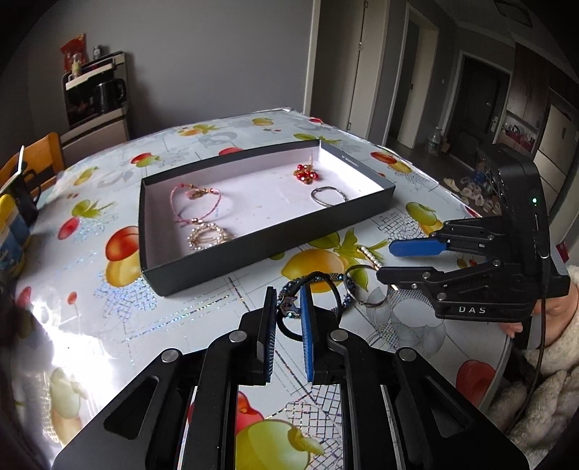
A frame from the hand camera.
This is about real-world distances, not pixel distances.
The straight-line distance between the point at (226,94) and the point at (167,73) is 435 mm.
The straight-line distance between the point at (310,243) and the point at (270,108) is 1553 mm.
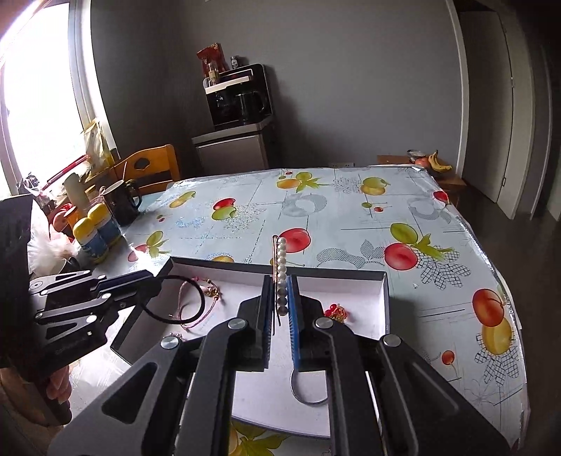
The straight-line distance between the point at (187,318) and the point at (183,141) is 1492 mm.
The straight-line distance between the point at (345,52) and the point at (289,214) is 1159 mm.
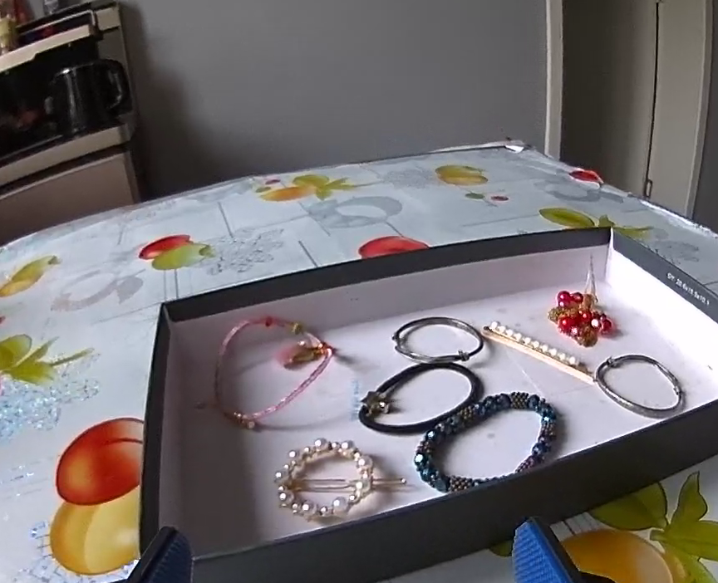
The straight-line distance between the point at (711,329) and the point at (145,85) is 1375 mm.
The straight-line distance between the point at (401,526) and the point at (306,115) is 1399 mm.
